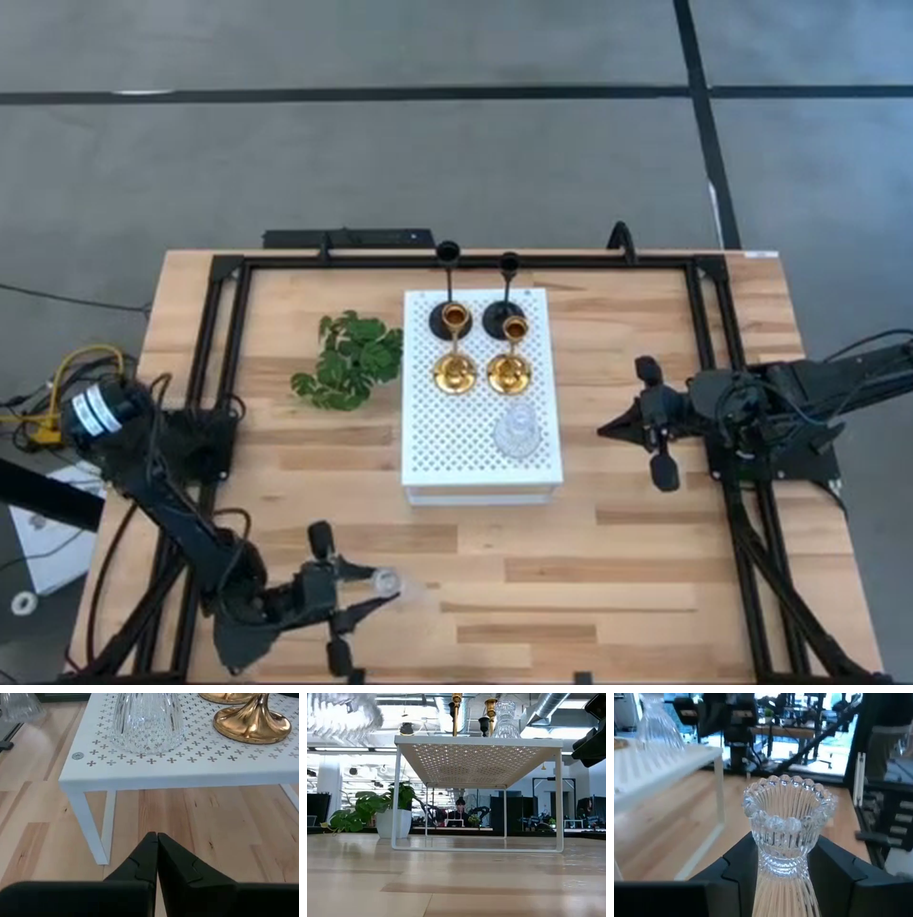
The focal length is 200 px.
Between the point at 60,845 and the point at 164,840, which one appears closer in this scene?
the point at 164,840

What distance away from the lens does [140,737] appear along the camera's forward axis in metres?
0.17

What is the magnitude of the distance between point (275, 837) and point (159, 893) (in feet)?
0.60

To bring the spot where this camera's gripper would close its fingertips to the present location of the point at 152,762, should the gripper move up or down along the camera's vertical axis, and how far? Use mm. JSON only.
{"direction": "up", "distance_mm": 53}

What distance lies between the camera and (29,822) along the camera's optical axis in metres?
0.30

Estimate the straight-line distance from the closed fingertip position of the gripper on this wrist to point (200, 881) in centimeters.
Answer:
5.2

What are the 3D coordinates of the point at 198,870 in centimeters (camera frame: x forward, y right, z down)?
(6.5, 1.6, 2.1)

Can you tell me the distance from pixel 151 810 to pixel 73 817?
12.3 centimetres

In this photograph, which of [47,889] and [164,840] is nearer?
[47,889]

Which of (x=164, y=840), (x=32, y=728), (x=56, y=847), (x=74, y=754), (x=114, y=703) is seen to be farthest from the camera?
(x=32, y=728)

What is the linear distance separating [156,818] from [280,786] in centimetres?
22.7

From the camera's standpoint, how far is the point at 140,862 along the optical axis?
0.226 ft

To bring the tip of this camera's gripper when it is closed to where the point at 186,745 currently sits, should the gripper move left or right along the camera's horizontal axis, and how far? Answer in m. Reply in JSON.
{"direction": "right", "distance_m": 0.027}

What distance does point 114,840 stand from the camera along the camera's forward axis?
0.938ft

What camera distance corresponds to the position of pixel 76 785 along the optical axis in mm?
148

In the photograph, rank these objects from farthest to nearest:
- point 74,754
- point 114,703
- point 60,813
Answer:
point 60,813 > point 114,703 > point 74,754

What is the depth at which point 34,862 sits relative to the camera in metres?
0.26

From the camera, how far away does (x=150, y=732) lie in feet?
0.55

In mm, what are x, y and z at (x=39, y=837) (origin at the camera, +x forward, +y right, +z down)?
(286, -161, 47)

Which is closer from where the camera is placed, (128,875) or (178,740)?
(128,875)

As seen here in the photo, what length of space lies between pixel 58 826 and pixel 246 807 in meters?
0.29

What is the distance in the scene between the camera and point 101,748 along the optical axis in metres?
0.17

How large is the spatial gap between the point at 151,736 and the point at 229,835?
7.72 inches

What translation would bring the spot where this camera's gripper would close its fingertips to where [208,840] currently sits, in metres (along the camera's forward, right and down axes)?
(0.179, 0.078, 0.031)

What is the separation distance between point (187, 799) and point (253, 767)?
7.42 inches

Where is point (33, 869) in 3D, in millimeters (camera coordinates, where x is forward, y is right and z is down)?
(252, -151, 85)

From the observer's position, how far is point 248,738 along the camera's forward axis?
0.564 feet
